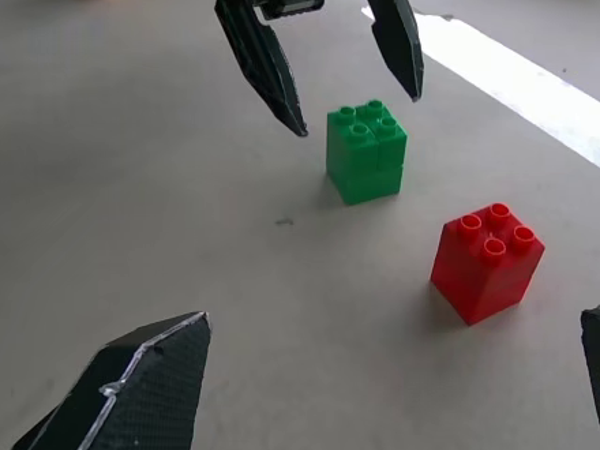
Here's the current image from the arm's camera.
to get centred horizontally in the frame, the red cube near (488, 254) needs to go left.
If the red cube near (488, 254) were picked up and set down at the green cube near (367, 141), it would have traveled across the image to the left.
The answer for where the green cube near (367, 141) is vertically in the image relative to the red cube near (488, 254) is up.
